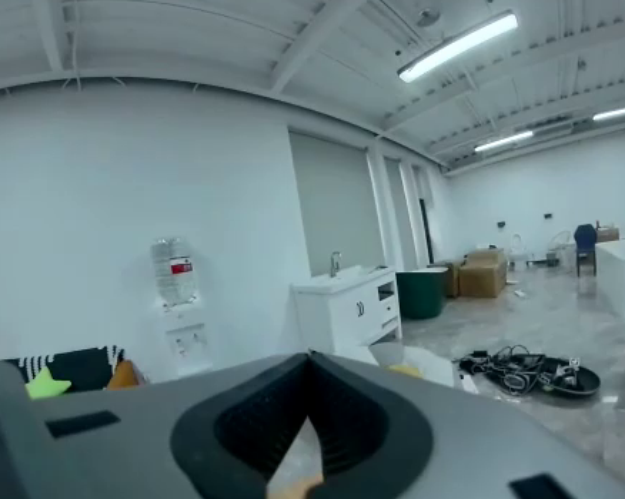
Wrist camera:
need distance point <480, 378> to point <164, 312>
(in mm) Roughly 2108 millimetres.
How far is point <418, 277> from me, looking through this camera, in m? Depth: 2.339 metres.
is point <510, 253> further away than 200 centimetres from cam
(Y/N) Y
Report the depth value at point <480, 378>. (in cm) Roughly 114.4 centimetres.
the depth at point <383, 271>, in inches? It's 80.0 inches away.
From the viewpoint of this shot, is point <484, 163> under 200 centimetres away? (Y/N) N
